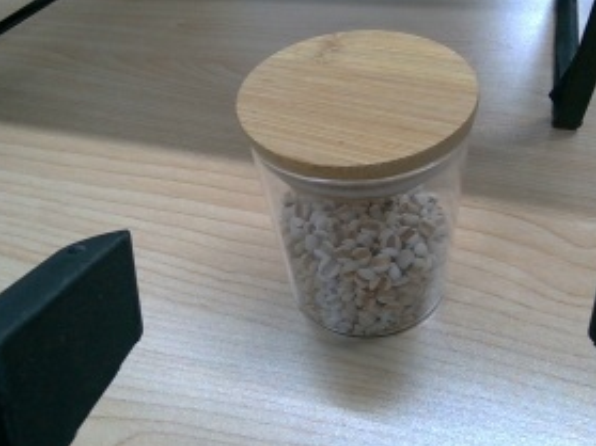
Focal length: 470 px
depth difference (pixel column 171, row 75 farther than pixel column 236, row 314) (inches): 6
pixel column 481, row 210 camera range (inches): 9
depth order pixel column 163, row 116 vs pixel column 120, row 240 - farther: pixel column 163, row 116
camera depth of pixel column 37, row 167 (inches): 12
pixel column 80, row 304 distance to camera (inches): 3
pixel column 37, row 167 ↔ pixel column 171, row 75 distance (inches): 5
